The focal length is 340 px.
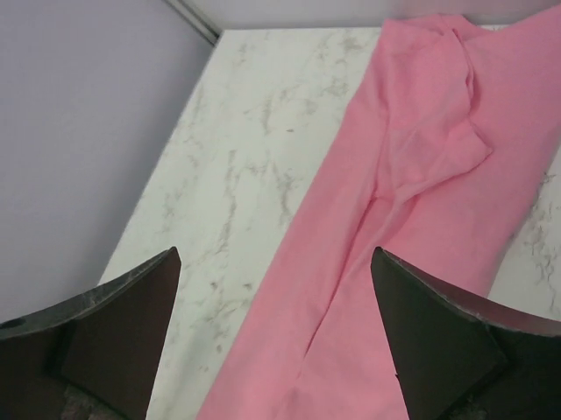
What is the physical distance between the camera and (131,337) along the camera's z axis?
10.1cm

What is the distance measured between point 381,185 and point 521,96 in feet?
0.520

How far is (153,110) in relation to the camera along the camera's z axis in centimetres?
69.7

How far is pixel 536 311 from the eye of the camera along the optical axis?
28.0cm

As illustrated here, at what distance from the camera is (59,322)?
0.242 ft

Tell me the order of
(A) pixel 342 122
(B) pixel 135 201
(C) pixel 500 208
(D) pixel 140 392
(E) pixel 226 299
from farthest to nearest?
(B) pixel 135 201, (E) pixel 226 299, (A) pixel 342 122, (C) pixel 500 208, (D) pixel 140 392

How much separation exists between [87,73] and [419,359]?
0.681 m

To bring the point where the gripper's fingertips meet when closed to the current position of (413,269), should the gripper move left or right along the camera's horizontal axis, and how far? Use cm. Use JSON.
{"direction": "right", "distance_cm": 4.7}

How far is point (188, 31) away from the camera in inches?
27.20

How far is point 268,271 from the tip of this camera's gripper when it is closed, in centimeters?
30.4

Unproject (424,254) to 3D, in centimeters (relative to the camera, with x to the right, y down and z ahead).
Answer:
(14.6, 4.4, 34.3)

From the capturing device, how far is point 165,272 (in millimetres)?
131

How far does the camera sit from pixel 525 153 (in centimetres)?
31.8

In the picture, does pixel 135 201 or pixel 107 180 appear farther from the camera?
pixel 135 201

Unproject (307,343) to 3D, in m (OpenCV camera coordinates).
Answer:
(0.032, 0.150, 0.386)

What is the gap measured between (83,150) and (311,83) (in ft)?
1.429

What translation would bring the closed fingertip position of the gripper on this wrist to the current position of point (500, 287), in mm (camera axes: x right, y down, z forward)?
(197, 47, 150)

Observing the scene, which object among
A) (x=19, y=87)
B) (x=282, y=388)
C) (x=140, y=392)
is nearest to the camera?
(x=140, y=392)

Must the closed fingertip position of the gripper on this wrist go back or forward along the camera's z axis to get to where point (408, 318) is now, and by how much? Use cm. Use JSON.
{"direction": "back", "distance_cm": 4.1}

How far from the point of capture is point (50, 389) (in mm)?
66

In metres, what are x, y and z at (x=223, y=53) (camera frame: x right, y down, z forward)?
(-0.107, -0.305, 0.662)

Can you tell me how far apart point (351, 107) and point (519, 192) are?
21.6cm

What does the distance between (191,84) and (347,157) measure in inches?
18.09

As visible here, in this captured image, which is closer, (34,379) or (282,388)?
(34,379)

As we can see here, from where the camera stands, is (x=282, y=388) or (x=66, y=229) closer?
(x=282, y=388)

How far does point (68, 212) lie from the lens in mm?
647

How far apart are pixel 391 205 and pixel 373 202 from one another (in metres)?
0.022
